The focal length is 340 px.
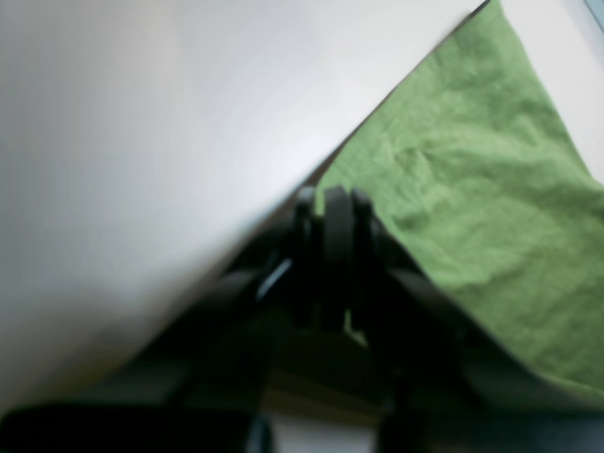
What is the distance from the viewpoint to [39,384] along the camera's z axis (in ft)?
0.468

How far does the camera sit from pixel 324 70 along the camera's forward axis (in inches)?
9.17

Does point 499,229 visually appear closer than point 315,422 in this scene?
No

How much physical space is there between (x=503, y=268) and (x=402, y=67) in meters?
0.175

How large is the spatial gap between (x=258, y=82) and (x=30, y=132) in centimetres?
11.6

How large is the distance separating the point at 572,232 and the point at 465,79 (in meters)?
0.174

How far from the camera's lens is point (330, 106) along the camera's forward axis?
0.750 ft

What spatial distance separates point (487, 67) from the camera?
0.933ft

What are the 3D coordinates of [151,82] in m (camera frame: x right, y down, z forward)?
(-0.078, -0.076, 0.185)

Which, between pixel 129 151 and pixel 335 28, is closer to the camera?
pixel 129 151

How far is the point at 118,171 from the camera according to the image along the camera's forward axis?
0.170 m

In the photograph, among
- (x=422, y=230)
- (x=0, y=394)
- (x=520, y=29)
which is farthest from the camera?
(x=520, y=29)

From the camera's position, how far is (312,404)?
0.587 feet

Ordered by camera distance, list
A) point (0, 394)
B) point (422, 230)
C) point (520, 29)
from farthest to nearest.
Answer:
point (520, 29) → point (422, 230) → point (0, 394)

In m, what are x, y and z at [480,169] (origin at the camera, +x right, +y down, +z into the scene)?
(0.140, -0.045, 0.258)

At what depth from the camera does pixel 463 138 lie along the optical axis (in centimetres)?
26.1

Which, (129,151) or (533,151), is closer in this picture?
(129,151)

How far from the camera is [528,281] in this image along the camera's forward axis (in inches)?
10.20

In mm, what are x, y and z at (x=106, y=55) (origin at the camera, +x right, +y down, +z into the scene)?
(-98, -86, 179)

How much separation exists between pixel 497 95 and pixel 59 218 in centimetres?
32.3

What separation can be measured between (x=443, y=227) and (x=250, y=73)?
0.161 metres

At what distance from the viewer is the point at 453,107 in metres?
0.267

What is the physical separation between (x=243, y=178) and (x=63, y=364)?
0.117 meters
